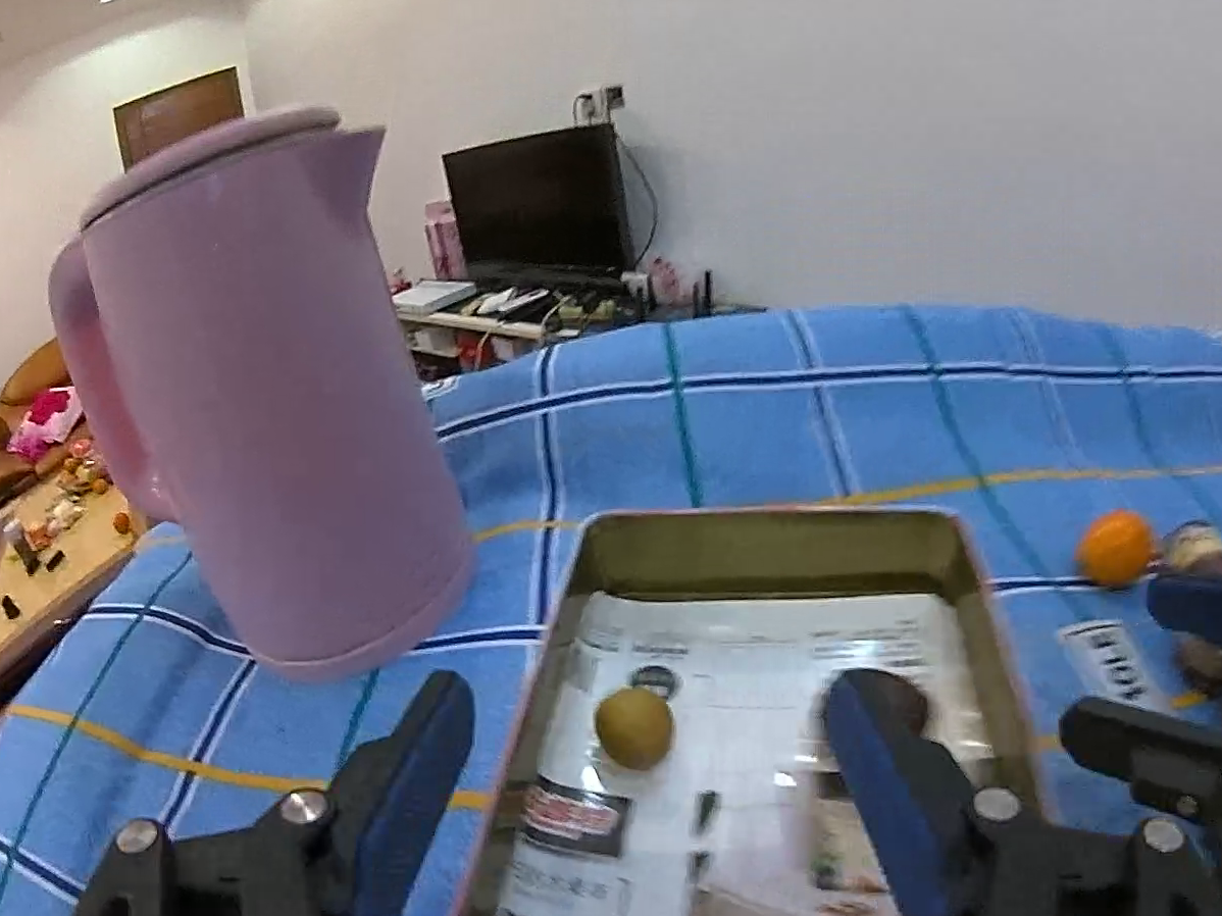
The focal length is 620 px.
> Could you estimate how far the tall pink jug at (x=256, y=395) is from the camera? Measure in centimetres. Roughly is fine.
The tall pink jug at (x=256, y=395) is at a depth of 18 cm.
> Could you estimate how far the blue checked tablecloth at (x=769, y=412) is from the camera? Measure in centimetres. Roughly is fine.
The blue checked tablecloth at (x=769, y=412) is at a depth of 33 cm.
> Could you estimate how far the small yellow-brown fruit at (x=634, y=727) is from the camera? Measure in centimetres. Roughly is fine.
The small yellow-brown fruit at (x=634, y=727) is at a depth of 19 cm.
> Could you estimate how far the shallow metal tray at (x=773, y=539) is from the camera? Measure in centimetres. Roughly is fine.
The shallow metal tray at (x=773, y=539) is at a depth of 24 cm.
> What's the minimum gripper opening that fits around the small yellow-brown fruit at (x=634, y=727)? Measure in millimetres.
Measured across, the small yellow-brown fruit at (x=634, y=727) comes to 28 mm.
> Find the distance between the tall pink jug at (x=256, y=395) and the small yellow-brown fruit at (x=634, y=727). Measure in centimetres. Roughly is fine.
The distance separating the tall pink jug at (x=256, y=395) and the small yellow-brown fruit at (x=634, y=727) is roughly 17 cm.
